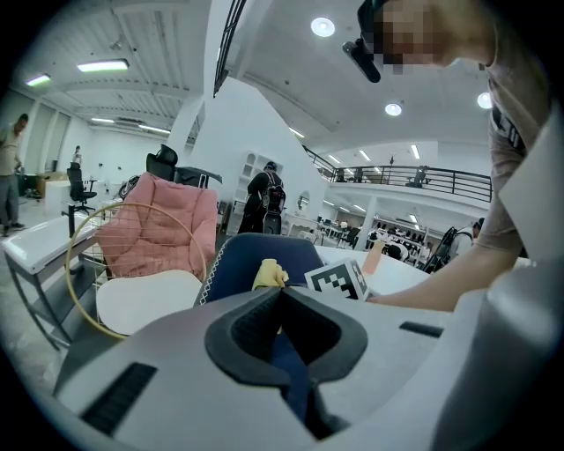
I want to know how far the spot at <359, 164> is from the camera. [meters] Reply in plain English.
The camera sees the spot at <359, 164> at a depth of 7.09 m.
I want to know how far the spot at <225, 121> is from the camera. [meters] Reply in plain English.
The camera sees the spot at <225, 121> at a depth of 2.40 m.
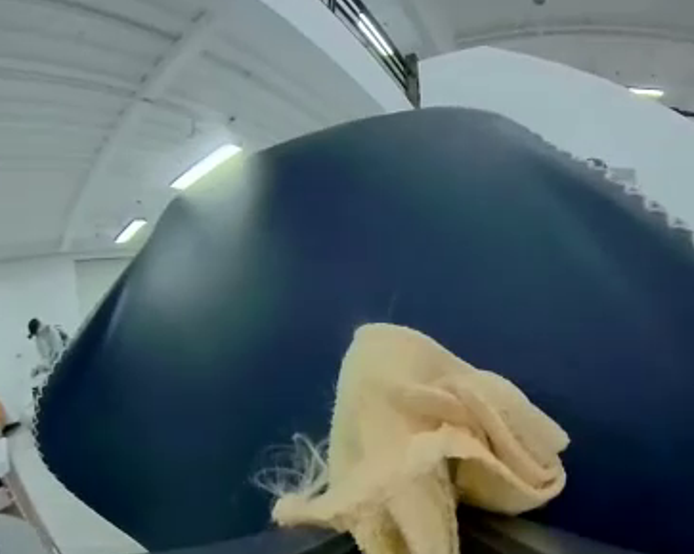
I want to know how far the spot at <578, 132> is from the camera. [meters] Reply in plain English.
The camera sees the spot at <578, 132> at a depth of 2.27 m.
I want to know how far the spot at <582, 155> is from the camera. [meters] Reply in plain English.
The camera sees the spot at <582, 155> at a depth of 2.23 m.
